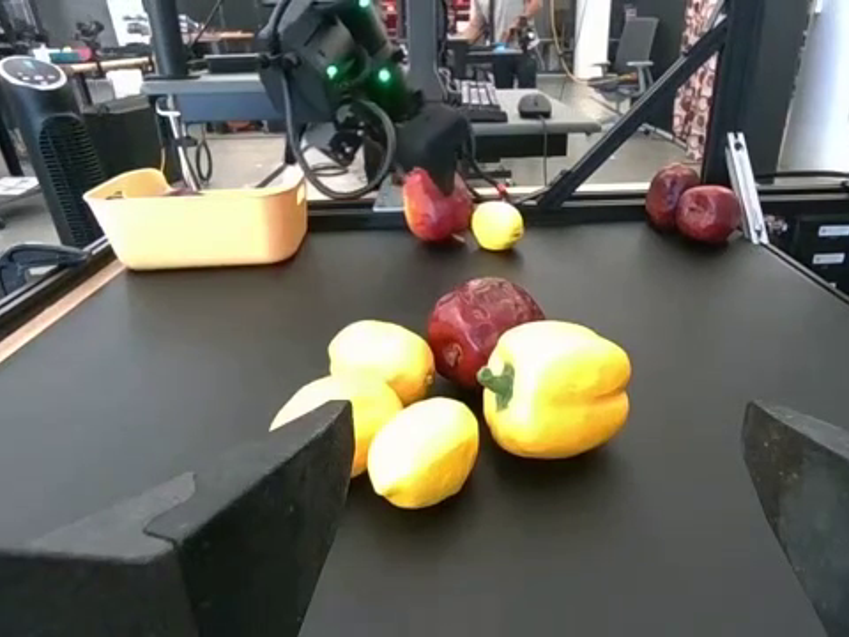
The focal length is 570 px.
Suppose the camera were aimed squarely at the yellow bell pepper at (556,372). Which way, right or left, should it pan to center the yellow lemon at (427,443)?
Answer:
left
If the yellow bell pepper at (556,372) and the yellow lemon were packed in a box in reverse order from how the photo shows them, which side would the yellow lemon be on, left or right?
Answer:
right
